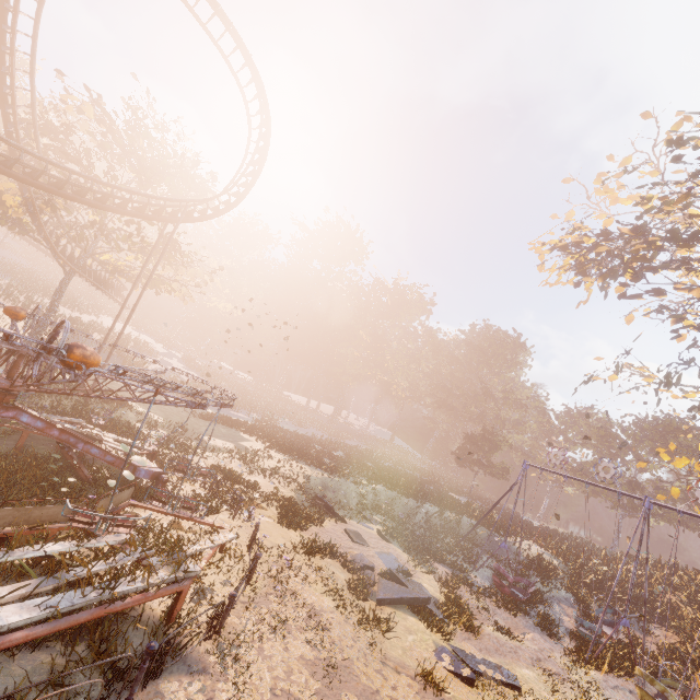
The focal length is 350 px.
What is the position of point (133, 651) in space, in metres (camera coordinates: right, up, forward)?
(-3.33, -4.64, 5.39)

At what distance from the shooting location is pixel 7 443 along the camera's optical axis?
36.8 ft

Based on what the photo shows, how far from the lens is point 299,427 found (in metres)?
53.0

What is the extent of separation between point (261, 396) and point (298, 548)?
4695cm

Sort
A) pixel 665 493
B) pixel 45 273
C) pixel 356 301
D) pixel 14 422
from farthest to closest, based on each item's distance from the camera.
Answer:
1. pixel 356 301
2. pixel 45 273
3. pixel 665 493
4. pixel 14 422

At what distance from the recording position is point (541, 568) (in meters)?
21.5

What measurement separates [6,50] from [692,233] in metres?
35.9

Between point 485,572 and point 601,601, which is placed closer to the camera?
point 485,572

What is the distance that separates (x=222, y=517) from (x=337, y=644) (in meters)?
5.90

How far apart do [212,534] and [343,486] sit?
12.4 metres

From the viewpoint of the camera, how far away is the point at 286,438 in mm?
33031

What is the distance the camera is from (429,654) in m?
9.07

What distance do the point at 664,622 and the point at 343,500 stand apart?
20103 millimetres

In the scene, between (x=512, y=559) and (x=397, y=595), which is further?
(x=512, y=559)

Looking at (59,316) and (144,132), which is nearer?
(144,132)

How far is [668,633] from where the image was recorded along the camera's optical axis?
19.6 metres

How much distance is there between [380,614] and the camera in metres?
10.2

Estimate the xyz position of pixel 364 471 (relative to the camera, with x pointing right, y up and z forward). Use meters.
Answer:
(1.26, -10.43, 29.94)

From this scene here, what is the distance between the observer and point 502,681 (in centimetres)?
903

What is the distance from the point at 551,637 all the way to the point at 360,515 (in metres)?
9.88

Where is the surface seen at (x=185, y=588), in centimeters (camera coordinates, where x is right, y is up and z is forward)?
(-307, -445, 652)

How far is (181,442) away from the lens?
18984 mm

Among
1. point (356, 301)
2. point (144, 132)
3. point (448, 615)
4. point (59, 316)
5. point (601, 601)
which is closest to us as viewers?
point (448, 615)
